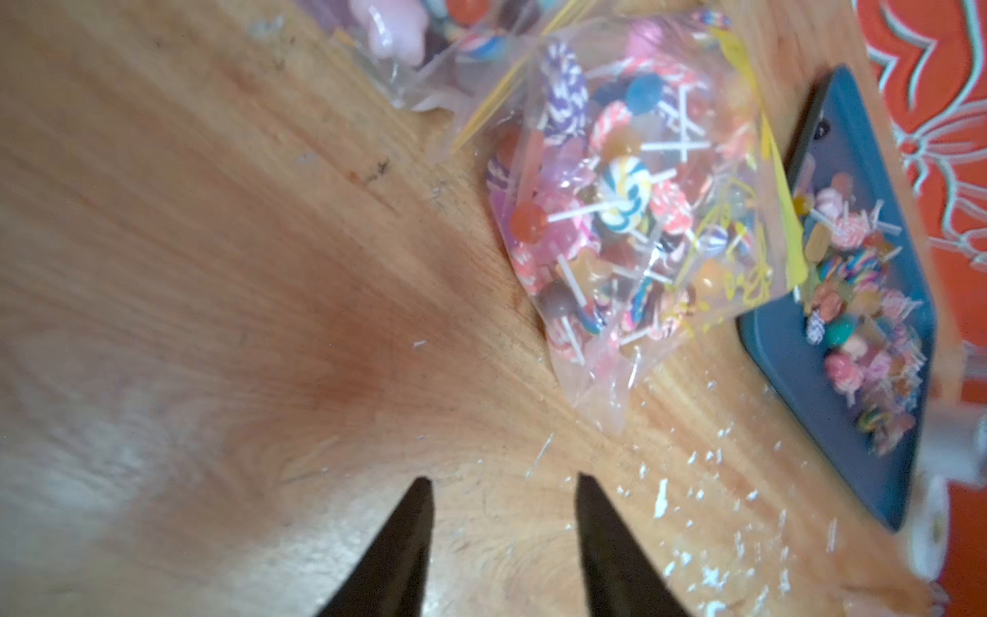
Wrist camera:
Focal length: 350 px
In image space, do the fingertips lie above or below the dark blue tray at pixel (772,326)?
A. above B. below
B
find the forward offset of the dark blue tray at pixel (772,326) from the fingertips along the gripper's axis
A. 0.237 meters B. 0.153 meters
B
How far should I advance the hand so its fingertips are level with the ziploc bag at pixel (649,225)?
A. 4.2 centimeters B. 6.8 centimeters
B
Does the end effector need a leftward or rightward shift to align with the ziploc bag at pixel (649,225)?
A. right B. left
A
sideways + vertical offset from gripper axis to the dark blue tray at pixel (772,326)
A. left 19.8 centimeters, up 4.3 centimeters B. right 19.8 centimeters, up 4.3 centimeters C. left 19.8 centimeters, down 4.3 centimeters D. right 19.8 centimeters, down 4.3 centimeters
D
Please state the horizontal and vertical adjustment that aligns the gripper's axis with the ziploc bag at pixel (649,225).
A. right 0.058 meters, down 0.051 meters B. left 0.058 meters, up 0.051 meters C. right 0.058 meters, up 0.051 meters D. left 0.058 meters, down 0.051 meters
C
